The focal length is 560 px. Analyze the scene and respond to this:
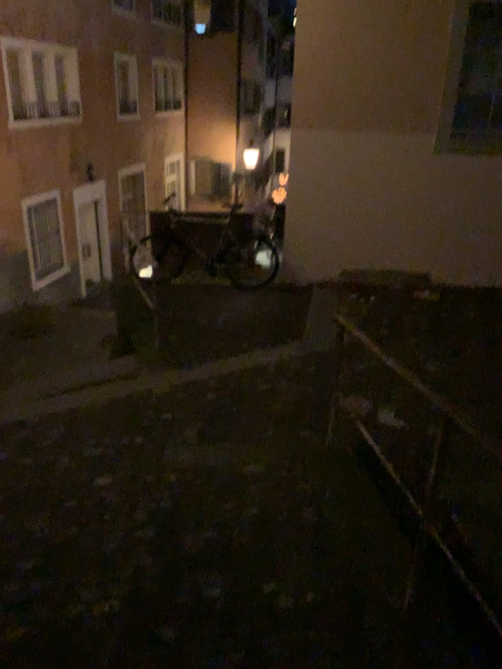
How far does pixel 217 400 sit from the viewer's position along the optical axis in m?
4.04

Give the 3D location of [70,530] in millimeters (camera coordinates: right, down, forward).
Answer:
(-769, 872, 2400)

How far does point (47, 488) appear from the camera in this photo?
9.18 feet

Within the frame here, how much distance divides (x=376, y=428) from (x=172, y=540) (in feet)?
6.27

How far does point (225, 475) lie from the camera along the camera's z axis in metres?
2.88

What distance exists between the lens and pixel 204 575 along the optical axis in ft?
6.72

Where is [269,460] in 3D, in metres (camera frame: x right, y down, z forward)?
(0.11, 0.73, 3.07)

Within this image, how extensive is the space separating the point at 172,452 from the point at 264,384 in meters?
1.24

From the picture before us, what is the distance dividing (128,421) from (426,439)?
1.95 m

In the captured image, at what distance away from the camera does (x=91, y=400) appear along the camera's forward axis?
13.5 feet

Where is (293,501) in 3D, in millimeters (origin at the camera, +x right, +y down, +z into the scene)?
(197, 803, 2574)

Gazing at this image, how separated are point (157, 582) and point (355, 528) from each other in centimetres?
86

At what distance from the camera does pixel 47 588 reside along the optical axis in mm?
2006

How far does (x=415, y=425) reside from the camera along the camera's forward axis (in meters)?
3.75

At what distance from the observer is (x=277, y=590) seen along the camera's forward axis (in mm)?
1939

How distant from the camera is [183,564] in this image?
2.13m
